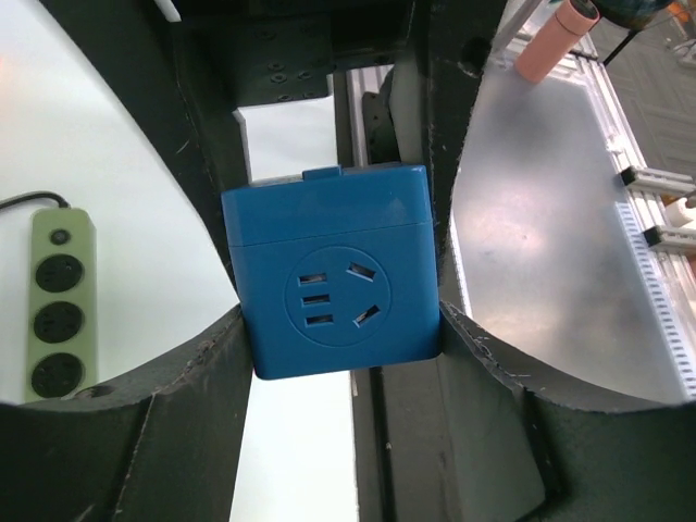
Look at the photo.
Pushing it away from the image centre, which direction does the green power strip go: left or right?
left
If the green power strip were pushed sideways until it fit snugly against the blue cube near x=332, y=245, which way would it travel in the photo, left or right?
right
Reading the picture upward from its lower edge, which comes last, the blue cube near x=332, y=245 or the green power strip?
the blue cube
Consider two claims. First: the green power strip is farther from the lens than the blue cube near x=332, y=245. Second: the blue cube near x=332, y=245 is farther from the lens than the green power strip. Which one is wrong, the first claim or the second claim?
the second claim
